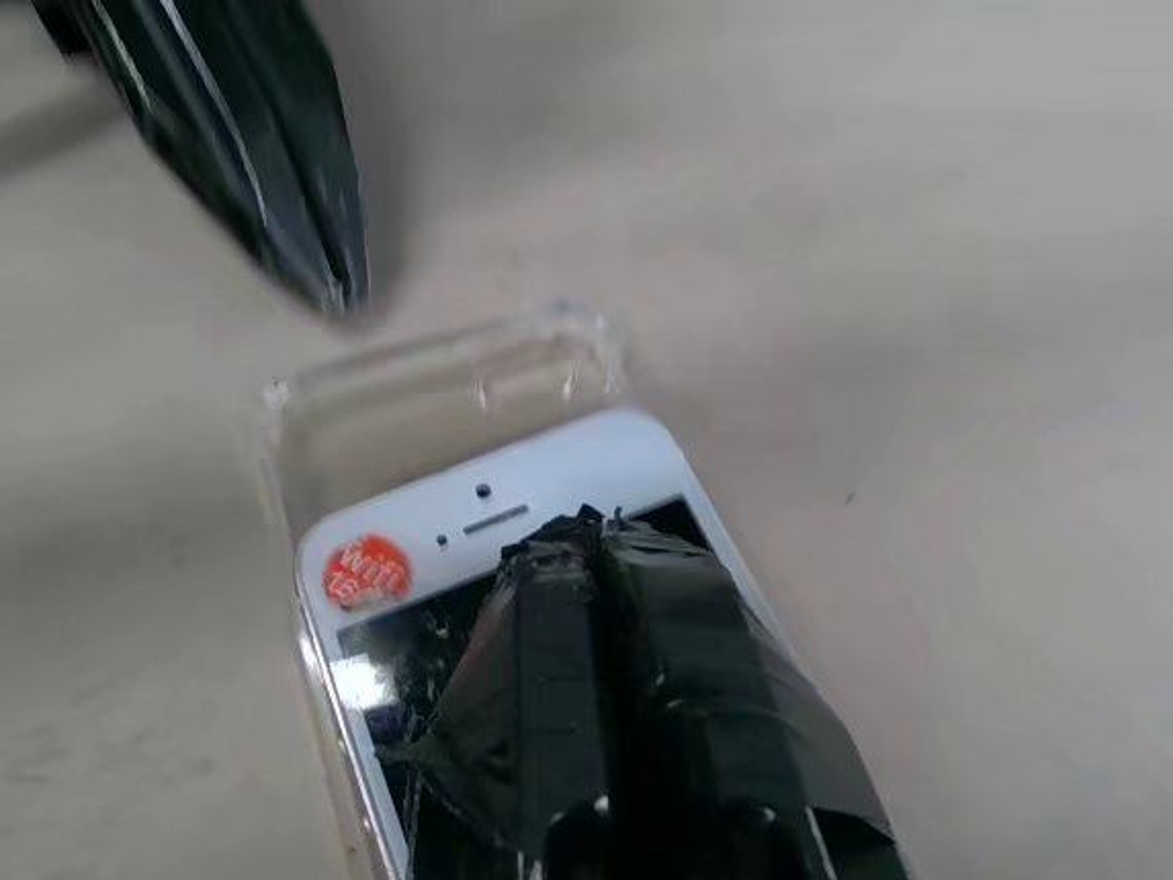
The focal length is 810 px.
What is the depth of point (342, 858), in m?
0.103
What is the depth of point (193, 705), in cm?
11.2
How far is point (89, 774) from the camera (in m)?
0.108
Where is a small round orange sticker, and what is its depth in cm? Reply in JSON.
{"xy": [365, 569], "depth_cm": 11.4}
